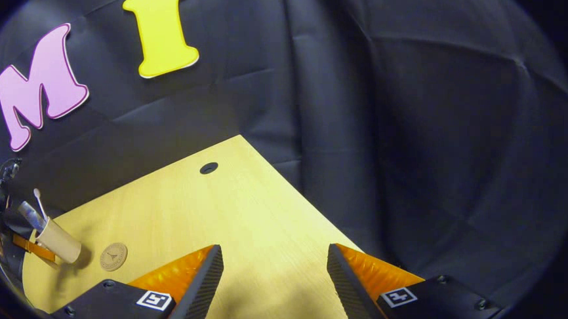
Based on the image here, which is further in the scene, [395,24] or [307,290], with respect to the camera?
[395,24]

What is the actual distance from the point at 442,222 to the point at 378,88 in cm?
40.0

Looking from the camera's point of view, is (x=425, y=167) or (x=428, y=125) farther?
(x=425, y=167)

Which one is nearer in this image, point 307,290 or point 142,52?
point 307,290

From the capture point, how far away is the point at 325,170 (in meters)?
0.663

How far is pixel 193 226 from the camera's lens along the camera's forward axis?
0.359 m

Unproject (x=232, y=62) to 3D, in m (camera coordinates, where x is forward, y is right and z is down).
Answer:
(0.531, -0.143, -0.314)

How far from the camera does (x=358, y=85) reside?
48.1cm

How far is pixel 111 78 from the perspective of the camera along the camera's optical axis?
37.1 cm

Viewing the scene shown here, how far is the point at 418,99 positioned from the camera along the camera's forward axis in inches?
13.48

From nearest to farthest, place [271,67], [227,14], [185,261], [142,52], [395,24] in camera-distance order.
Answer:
1. [185,261]
2. [395,24]
3. [142,52]
4. [227,14]
5. [271,67]

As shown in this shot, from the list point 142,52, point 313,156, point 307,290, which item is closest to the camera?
point 307,290

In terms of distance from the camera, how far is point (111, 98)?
0.400 metres

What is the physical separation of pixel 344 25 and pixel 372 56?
0.398ft

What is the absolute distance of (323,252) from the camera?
0.265 meters

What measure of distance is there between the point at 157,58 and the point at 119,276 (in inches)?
22.81

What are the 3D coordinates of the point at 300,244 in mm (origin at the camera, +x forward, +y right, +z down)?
(286, 26, 141)

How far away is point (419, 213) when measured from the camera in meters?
0.455

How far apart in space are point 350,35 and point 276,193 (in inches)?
17.51

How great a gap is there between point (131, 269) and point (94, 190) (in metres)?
0.446

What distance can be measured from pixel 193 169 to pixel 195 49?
0.381m

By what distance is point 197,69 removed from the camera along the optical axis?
495 mm

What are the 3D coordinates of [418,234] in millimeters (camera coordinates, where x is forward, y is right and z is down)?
(477, 386, 242)
